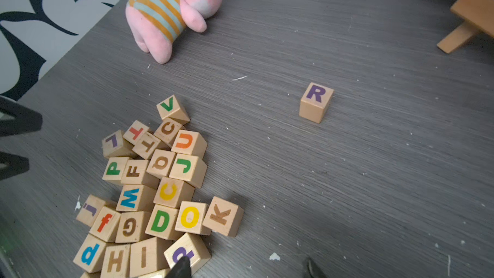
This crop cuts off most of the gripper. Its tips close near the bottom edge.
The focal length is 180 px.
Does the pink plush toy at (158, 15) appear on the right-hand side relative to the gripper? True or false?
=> False.
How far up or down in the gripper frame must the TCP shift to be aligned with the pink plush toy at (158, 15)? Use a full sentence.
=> The gripper-frame vertical offset from the gripper line to the pink plush toy at (158, 15) comes out to 150 mm up.
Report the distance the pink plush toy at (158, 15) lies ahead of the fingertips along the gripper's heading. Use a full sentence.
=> Only counting the approach direction, the pink plush toy at (158, 15) is forward of the fingertip plane by 293 mm.
